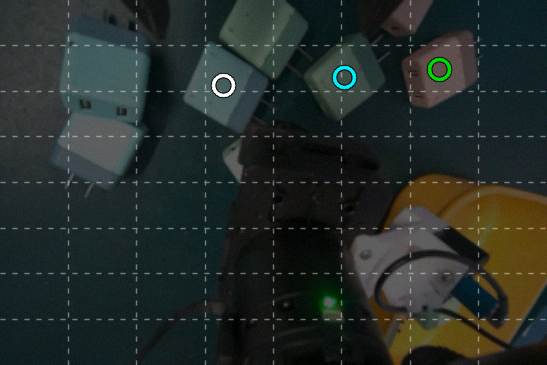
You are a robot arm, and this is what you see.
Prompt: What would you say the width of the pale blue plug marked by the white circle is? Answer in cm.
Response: 4.3

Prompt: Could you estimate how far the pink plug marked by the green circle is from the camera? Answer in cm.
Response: 19.7

